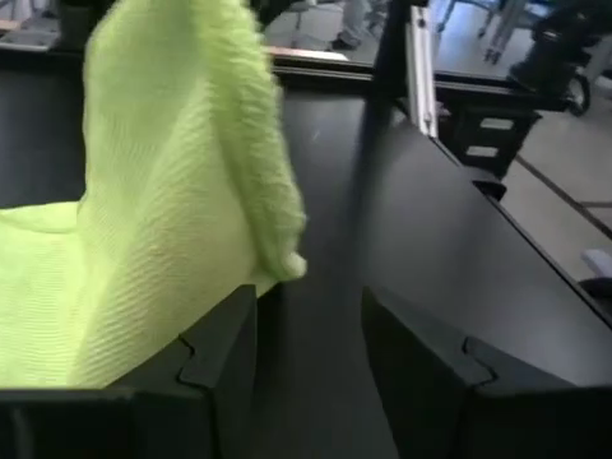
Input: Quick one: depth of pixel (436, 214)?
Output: Approximately 32.4 centimeters.
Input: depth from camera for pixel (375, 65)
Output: Approximately 52.1 centimeters.
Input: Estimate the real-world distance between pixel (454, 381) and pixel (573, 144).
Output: Approximately 300.5 centimeters.
